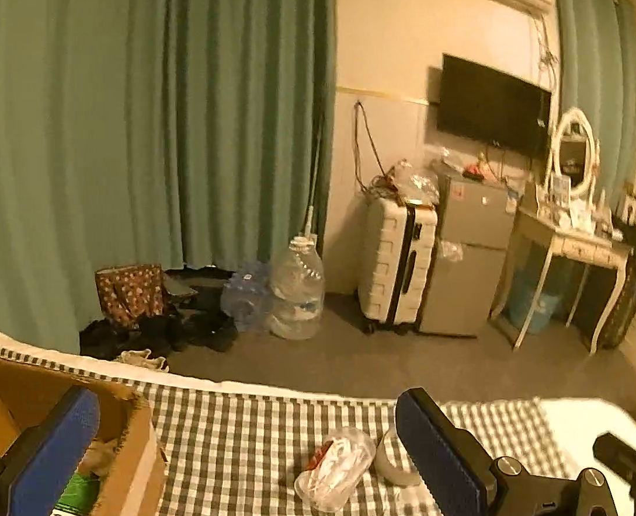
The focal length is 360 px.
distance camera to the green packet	0.18 m
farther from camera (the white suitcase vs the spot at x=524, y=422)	the white suitcase
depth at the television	1.64 m
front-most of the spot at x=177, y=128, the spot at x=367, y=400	the spot at x=367, y=400
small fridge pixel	x=471, y=254
